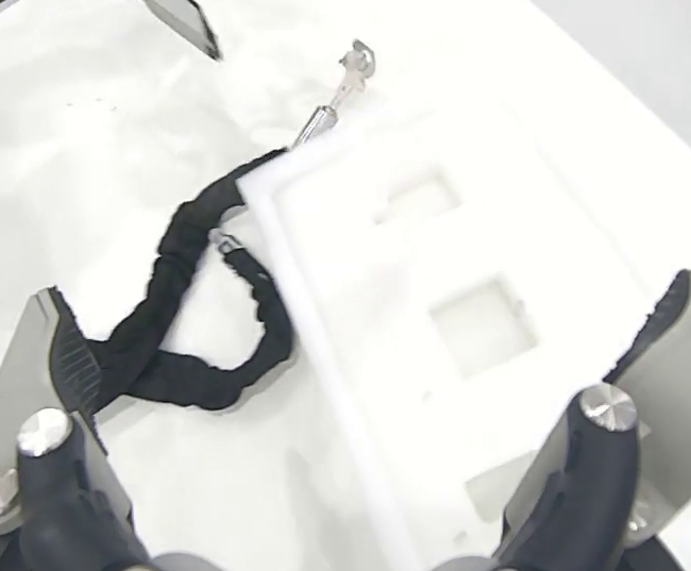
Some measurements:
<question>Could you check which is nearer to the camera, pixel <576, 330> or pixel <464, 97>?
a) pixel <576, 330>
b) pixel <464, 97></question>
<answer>a)</answer>
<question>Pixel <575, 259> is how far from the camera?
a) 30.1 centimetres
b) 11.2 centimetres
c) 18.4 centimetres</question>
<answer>a)</answer>
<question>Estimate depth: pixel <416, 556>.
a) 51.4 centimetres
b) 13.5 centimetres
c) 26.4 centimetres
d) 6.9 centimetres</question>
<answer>c)</answer>
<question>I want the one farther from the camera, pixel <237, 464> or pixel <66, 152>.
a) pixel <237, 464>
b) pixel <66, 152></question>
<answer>b)</answer>
